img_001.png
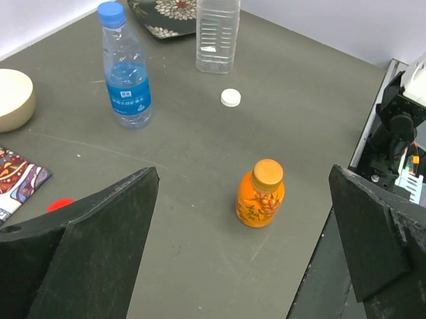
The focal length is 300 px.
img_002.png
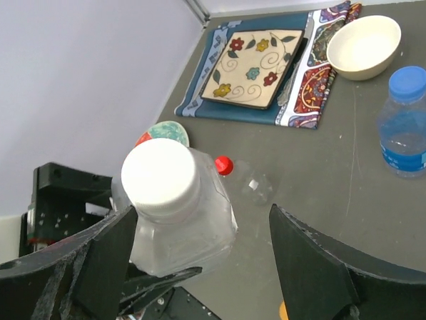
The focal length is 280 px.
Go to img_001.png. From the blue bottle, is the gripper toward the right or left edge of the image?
right

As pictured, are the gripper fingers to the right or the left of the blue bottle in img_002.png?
left

